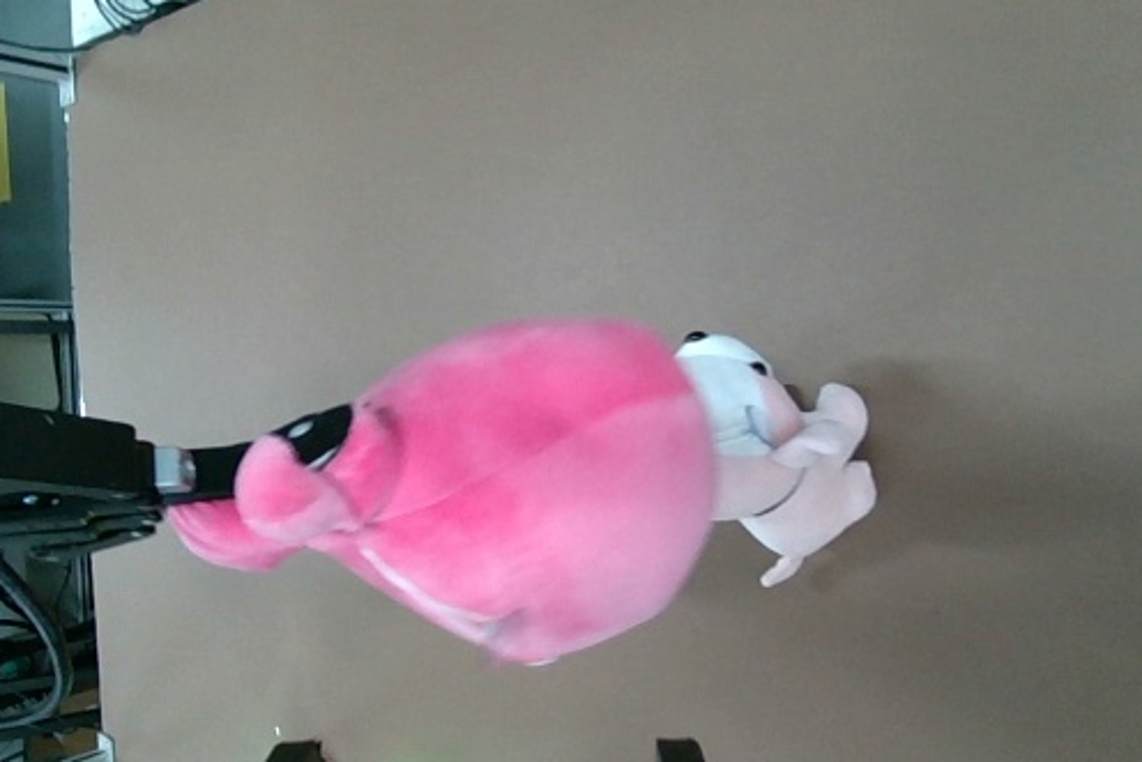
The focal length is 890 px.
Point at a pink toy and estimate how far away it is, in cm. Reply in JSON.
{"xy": [516, 484], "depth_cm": 23.0}
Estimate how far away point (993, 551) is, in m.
0.570
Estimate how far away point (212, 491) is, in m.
0.210
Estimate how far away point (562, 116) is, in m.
0.769
